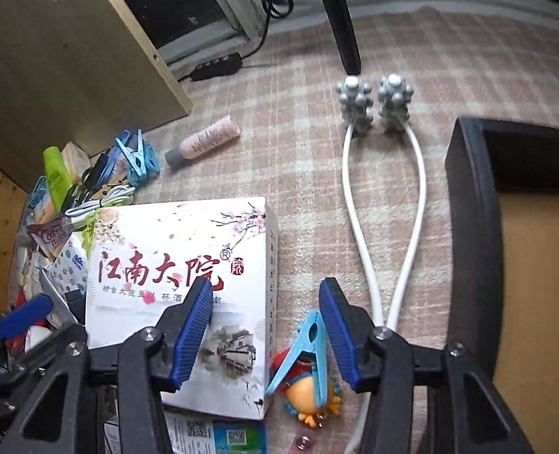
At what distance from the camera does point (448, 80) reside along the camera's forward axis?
150 millimetres

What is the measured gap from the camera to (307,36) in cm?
21.9

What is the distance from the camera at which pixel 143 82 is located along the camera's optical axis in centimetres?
19.5

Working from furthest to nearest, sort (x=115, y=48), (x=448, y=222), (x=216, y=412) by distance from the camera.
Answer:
(x=115, y=48) → (x=448, y=222) → (x=216, y=412)

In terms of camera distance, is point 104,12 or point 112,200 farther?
point 112,200

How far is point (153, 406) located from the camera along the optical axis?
1.79 inches

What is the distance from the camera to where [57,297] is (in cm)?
18.4

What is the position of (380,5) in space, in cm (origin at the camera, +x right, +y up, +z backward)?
(11.7, 24.0, -20.0)

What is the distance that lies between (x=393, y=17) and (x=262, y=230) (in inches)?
10.09

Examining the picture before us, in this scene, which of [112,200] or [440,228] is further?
[112,200]

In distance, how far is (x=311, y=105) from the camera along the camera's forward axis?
18.7cm

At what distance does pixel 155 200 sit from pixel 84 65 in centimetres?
15.5

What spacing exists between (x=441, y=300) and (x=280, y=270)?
0.307ft

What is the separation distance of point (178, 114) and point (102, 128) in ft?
0.341

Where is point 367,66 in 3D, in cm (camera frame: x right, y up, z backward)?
(7.4, 13.0, -18.0)

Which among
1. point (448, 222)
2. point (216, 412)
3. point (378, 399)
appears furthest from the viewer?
point (448, 222)

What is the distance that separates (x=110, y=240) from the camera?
0.135 m

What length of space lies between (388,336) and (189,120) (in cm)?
24.6

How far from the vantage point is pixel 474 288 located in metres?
0.091

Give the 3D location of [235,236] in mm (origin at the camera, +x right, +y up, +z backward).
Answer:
(-21, -5, -125)

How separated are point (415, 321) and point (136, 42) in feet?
0.903

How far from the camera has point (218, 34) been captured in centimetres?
25.7

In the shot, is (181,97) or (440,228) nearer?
(440,228)
